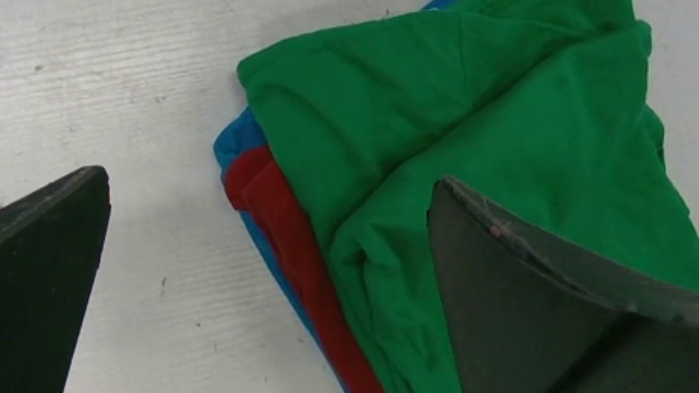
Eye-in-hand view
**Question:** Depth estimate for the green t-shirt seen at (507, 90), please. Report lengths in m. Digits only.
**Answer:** 0.291

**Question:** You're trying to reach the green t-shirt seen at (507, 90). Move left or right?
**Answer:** right

